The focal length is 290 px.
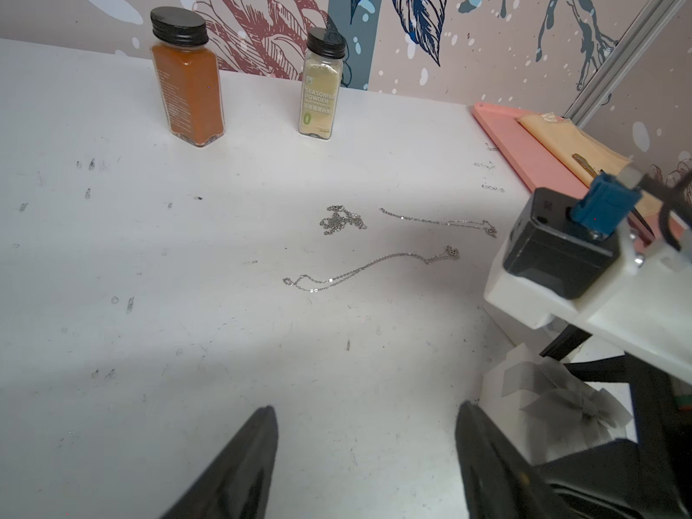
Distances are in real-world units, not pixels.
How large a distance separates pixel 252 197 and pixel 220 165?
0.180ft

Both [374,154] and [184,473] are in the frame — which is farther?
[374,154]

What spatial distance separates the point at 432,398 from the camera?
0.22 metres

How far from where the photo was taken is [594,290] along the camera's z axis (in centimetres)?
10.2

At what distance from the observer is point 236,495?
71 mm

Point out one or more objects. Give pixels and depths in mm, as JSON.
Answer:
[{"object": "white table", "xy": [131, 360], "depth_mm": 199}, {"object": "orange jar", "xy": [186, 85], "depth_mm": 280}, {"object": "pale jar", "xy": [321, 89], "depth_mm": 340}, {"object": "pink tray", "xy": [522, 153], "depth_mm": 492}]

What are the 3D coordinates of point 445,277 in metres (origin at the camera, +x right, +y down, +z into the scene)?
(0.103, 0.017, 0.294)

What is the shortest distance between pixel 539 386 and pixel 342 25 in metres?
0.53

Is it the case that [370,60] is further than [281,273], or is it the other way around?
[370,60]

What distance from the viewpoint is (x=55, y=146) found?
290 millimetres

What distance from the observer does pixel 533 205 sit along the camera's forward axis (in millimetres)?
107

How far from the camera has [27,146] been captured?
0.28 metres

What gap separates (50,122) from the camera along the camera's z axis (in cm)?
30.6

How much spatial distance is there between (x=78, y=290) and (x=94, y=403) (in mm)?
79

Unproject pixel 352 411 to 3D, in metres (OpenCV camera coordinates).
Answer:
(0.005, 0.099, 0.205)

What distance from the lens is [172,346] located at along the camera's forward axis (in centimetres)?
20.8

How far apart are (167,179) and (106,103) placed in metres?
0.14

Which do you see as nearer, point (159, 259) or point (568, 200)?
point (568, 200)
